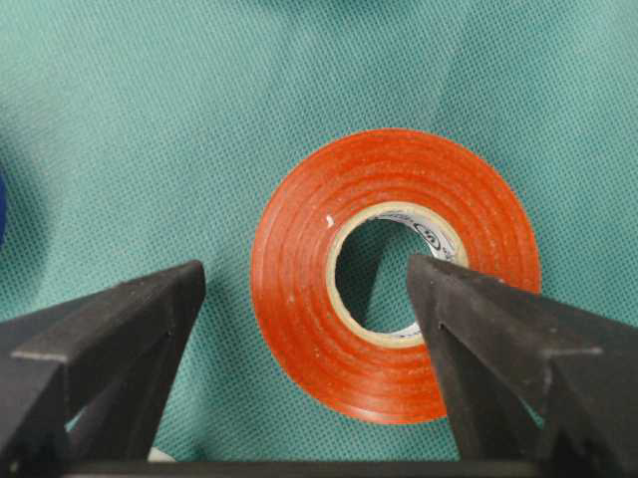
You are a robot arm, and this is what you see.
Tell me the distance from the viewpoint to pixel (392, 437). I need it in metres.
0.175 m.
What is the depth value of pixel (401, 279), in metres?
0.176 m.
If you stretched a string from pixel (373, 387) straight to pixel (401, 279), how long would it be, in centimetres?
3.4 cm.
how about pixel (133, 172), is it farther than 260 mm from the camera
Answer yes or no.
No.
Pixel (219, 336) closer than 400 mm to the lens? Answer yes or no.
Yes.
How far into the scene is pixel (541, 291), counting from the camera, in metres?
0.180 m.
